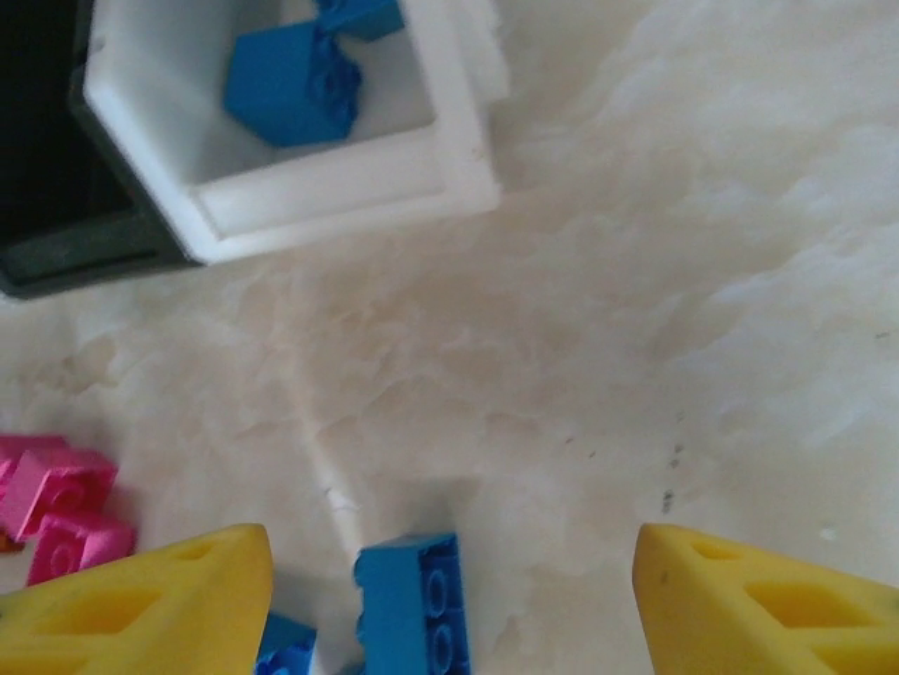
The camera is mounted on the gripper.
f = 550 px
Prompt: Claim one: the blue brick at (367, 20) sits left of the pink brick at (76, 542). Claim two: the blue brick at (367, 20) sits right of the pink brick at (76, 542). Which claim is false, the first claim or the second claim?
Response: the first claim

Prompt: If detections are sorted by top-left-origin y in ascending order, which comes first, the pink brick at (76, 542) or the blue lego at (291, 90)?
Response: the blue lego

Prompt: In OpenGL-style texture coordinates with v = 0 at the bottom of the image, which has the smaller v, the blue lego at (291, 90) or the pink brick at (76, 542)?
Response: the pink brick

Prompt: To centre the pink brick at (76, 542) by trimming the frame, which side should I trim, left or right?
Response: right

